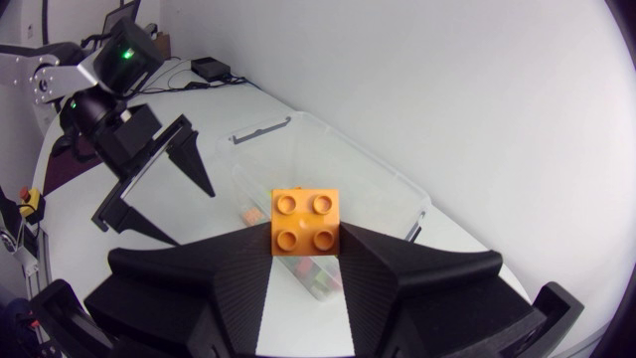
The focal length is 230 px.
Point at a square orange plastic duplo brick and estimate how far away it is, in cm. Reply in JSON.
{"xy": [305, 212], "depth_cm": 9.8}
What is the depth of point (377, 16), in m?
0.454
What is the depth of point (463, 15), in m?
0.310
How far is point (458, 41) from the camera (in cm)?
35.0
